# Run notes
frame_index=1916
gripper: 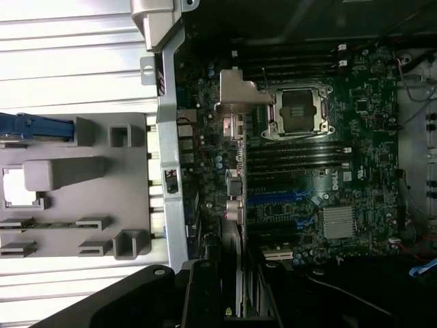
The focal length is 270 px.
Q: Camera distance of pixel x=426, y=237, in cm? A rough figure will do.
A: roughly 38 cm
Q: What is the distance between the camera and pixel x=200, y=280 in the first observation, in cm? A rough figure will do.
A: roughly 10 cm
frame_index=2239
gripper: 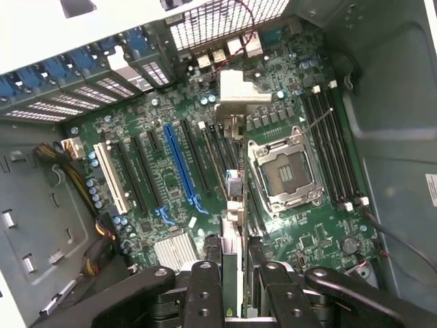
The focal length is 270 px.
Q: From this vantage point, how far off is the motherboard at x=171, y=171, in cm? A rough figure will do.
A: roughly 32 cm
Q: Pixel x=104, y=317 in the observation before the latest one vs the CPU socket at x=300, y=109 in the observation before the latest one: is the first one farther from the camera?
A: no
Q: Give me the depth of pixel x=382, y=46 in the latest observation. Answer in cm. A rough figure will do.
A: roughly 23 cm
